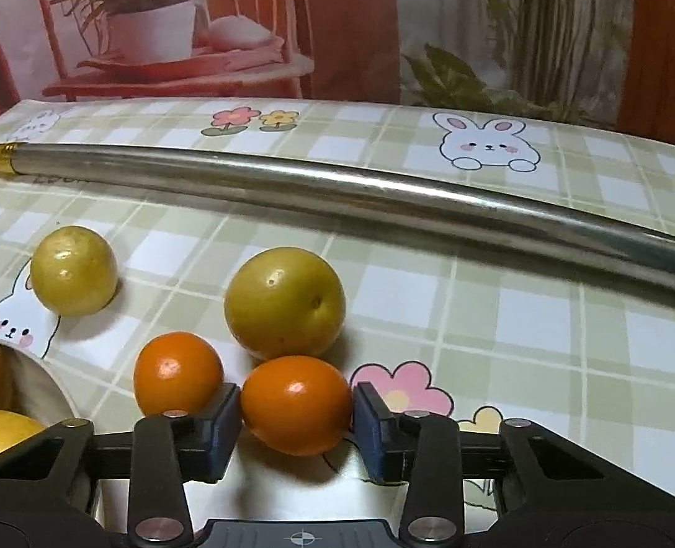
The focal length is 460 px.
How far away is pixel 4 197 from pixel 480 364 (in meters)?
0.403

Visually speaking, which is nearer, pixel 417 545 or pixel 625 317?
pixel 417 545

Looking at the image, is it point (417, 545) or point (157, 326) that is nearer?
point (417, 545)

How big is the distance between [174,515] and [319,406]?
2.93 inches

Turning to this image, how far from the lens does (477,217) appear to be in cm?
23.1

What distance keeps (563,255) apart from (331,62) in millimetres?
475

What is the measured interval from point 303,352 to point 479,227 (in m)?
0.114

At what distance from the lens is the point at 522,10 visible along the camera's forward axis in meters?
0.472

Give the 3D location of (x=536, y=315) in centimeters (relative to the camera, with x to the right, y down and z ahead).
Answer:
(9.7, 1.9, 21.2)

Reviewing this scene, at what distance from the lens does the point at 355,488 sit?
0.162 metres

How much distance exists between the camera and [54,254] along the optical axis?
0.204 m

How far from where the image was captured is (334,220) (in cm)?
26.8

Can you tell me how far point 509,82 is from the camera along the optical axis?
544 millimetres

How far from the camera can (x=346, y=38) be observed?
1.827 feet

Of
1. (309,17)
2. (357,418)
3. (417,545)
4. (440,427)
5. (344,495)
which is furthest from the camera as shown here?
(309,17)

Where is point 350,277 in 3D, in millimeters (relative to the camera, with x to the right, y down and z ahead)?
(7, 2, 238)

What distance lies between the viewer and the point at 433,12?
1.654 feet

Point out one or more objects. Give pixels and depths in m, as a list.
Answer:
- long metal rod (380, 193): 0.245 m
- checked rabbit tablecloth (566, 348): 0.198 m
- small orange (297, 404): 0.131 m
- bowl (54, 387): 0.167 m
